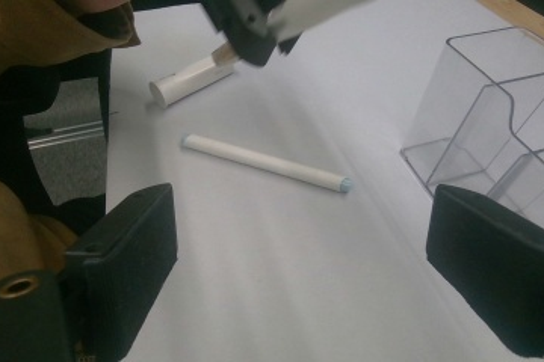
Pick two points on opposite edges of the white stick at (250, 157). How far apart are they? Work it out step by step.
Real size ≈ 14.1 cm
Edge pixels: (185, 139), (349, 186)
Size in pixels = √((349 - 185)² + (186 - 139)²) = 171 px
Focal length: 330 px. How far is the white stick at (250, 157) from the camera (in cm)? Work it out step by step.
Distance from the camera = focal length · real size / size in pixels = 330 · 14.1 / 171 = 27.2 cm
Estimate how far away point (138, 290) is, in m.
0.075
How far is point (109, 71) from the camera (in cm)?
36.3
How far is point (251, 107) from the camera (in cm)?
32.1
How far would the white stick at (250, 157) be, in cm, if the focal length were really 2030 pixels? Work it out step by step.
Distance from the camera = focal length · real size / size in pixels = 2030 · 14.1 / 171 = 167.4 cm
